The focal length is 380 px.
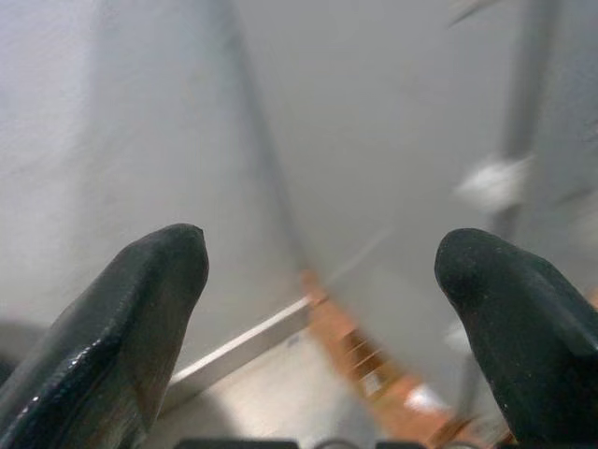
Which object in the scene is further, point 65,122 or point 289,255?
point 289,255

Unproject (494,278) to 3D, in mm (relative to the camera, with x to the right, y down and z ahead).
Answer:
(40, 11, 80)

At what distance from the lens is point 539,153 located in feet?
0.76

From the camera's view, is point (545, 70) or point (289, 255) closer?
point (545, 70)

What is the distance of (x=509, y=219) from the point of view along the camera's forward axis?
0.853 ft

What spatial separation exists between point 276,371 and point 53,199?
0.63 meters

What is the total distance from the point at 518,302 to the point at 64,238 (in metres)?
0.71

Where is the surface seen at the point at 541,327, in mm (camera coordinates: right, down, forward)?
(41, 17, 65)

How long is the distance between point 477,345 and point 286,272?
84.8 cm

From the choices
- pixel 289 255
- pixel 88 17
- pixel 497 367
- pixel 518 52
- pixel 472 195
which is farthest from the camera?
pixel 289 255

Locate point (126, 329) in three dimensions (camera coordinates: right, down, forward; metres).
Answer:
(-0.028, 0.017, 0.060)

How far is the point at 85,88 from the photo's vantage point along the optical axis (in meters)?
0.55

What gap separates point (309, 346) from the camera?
995 mm

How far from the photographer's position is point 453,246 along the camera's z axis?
97 millimetres

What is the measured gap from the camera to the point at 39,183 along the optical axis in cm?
58.0

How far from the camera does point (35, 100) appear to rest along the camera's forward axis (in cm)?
52.8

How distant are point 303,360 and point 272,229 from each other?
0.36 metres

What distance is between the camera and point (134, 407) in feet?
0.21

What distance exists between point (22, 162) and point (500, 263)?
0.66 m

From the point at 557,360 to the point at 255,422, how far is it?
93.3cm

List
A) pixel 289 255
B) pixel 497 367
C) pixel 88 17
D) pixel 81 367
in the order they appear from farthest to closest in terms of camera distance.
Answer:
pixel 289 255 > pixel 88 17 > pixel 497 367 > pixel 81 367

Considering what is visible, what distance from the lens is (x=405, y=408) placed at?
634mm

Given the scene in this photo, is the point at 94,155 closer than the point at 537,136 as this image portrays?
No
